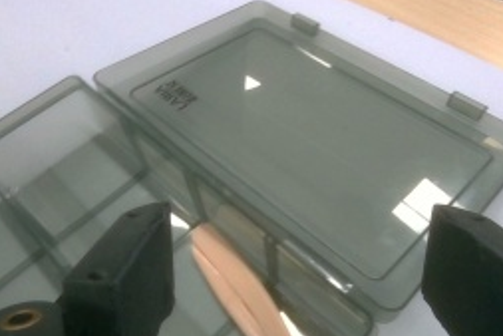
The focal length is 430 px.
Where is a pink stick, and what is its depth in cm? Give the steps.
Pixel: (243, 295)
Edge pixels: (229, 313), (265, 289)
Span in pixels = √((265 − 229)² + (313 − 289)²) = 43 px
Real span ≈ 1.9 cm
Distance from the camera = focal length × real span ÷ span in pixels = 430 × 1.9 ÷ 43 = 19.0 cm
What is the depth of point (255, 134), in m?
0.248
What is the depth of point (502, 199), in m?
0.214
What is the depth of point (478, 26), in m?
0.317
